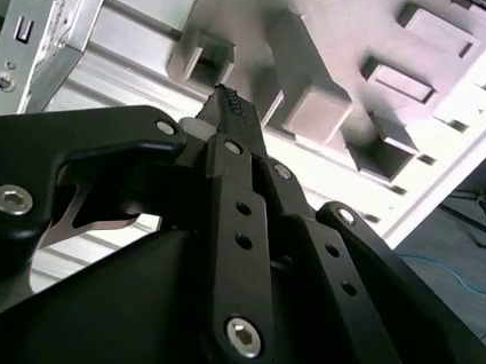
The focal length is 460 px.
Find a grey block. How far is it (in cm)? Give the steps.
Location: (423, 24)
Endpoints: (402, 13), (473, 50)
Size in the image = sqrt((473 - 402)^2 + (50 - 13)^2) = 80 px
True size ≈ 6.2 cm
Depth = focal length * true size / size in the image = 460 * 6.2 / 80 = 35.6 cm
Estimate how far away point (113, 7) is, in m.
0.348
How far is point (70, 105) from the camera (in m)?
0.394
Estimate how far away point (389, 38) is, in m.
0.345
